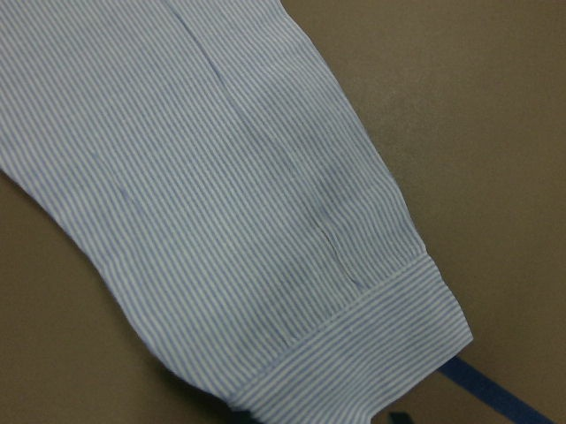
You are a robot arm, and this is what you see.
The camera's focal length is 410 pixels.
Euclidean the surface at 129,310–the surface at 279,194: 7.8 cm
further back: the surface at 26,401 or the surface at 9,52: the surface at 9,52
closer to camera (the surface at 214,90 vs the surface at 129,310): the surface at 129,310
true distance the surface at 15,297 to the surface at 283,313: 10.4 cm
direct distance the surface at 26,401–the surface at 214,90: 14.8 cm
the surface at 15,297 depth (from camera): 15.7 cm
